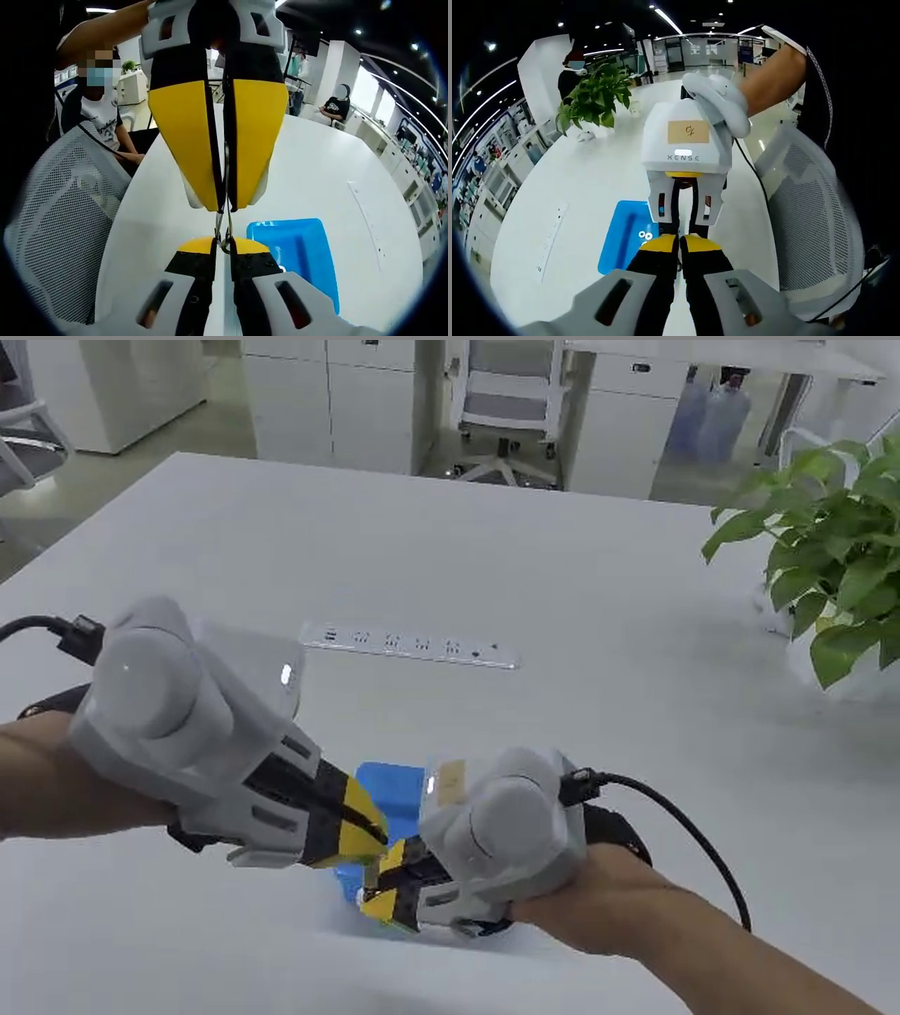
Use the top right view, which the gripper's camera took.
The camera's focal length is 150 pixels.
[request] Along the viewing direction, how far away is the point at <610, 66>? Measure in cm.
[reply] 49 centimetres.
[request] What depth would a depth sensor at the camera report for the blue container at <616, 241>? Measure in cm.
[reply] 26 centimetres.
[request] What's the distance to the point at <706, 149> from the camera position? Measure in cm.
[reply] 9 centimetres.
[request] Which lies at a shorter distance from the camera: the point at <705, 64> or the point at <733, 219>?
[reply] The point at <733, 219>.
